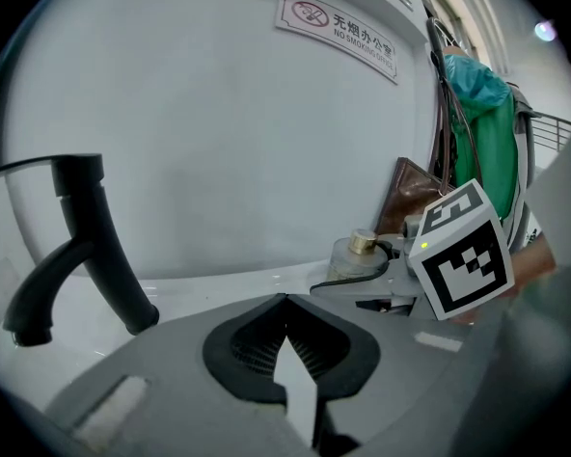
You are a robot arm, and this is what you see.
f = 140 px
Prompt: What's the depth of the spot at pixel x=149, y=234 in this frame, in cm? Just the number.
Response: 15.7

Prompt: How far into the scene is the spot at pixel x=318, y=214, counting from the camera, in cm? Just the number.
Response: 23.1

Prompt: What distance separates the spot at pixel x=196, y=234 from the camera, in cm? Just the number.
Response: 18.1

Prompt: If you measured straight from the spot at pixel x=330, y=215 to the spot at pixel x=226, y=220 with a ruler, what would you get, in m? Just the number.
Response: 0.164

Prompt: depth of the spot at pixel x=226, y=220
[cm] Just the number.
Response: 18.7

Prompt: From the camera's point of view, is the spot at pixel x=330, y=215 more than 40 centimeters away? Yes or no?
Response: No.

